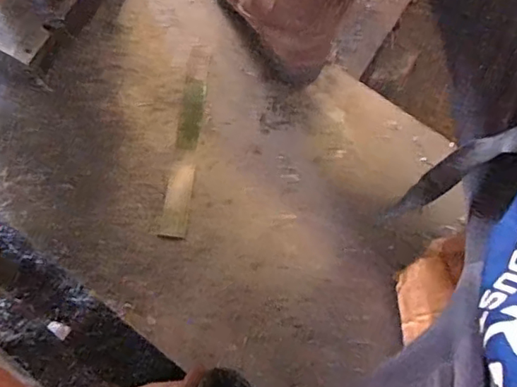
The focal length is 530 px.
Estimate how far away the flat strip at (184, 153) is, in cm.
71.6
